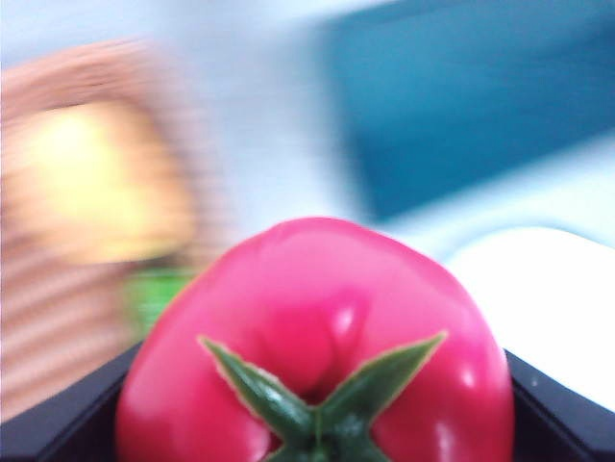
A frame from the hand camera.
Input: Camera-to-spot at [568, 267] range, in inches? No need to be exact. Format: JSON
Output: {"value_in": 13}
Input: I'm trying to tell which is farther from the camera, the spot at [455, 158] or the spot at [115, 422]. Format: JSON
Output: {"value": "spot at [455, 158]"}
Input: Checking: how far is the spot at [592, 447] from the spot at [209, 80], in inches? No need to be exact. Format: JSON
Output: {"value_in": 12}
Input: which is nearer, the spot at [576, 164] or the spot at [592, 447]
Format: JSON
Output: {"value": "spot at [592, 447]"}
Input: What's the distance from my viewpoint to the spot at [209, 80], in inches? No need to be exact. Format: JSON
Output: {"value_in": 12}
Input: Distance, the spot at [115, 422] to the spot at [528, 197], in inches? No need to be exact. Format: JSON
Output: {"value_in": 12}
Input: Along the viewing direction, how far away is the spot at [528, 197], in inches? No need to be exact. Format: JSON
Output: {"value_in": 13}
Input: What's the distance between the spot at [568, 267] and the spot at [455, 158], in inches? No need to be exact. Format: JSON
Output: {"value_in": 4}
